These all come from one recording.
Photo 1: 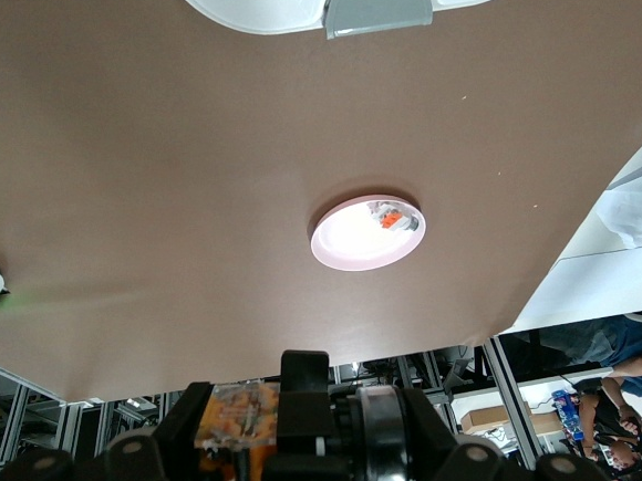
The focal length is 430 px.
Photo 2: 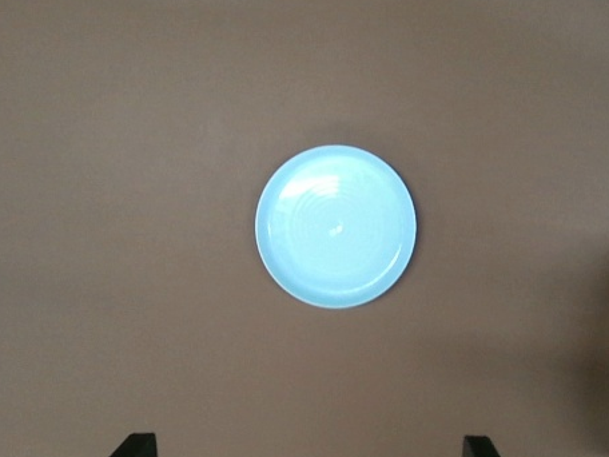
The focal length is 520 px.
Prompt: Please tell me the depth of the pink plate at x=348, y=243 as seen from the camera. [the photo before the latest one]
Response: Around 683 mm.

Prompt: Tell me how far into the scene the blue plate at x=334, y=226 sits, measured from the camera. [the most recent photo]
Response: 609 mm, roughly.

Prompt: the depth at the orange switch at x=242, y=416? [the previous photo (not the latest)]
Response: I'd say 132 mm.

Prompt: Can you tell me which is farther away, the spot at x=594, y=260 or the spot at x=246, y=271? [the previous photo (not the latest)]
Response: The spot at x=594, y=260 lies farther out.

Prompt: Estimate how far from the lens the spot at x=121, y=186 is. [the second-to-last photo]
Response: Somewhere near 536 mm.

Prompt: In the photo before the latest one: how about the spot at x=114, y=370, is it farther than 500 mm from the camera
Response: yes

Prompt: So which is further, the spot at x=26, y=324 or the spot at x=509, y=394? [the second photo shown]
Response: Looks like the spot at x=26, y=324.

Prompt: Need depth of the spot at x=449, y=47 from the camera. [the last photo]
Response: That's 584 mm.

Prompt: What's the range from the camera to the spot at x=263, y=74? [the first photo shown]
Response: Its depth is about 441 mm.

